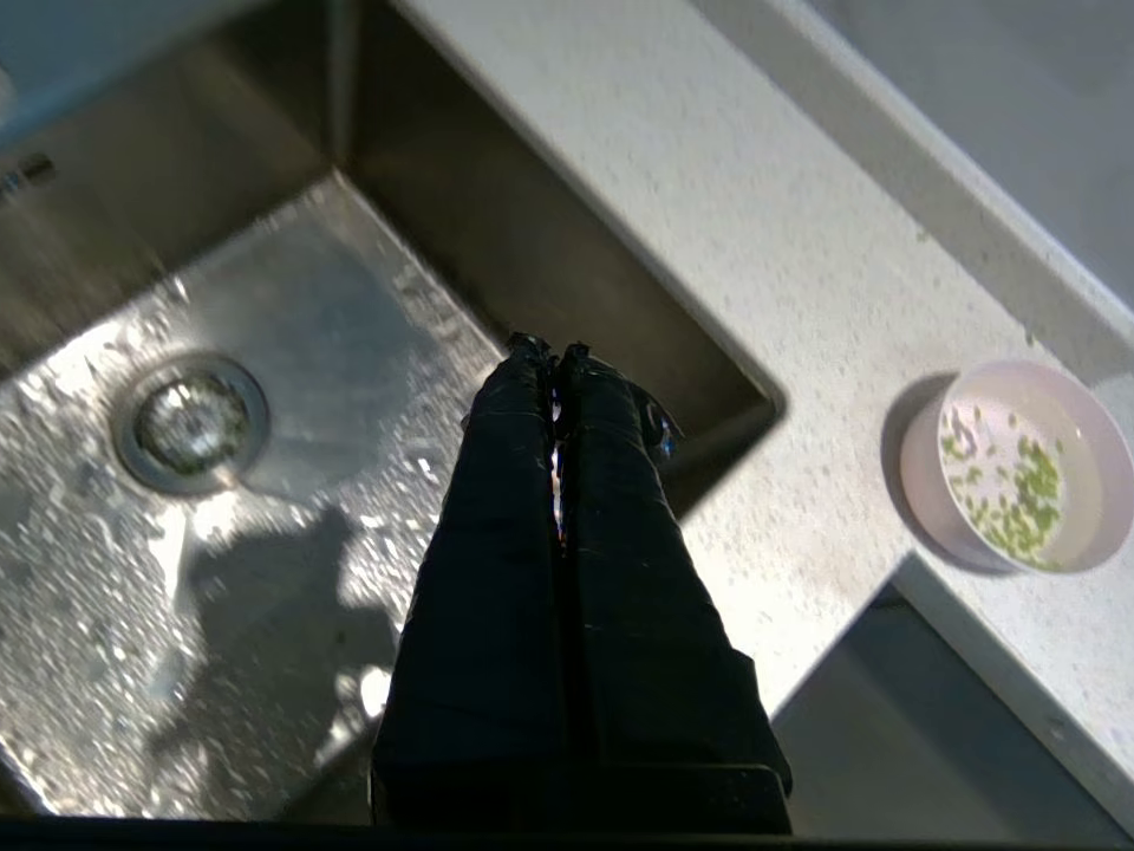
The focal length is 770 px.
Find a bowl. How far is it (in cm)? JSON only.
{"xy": [1020, 476], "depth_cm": 44.5}
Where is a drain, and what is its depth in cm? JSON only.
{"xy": [190, 411], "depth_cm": 60.9}
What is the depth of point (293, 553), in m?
0.592
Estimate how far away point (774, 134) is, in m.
0.504
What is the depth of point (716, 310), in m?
0.461
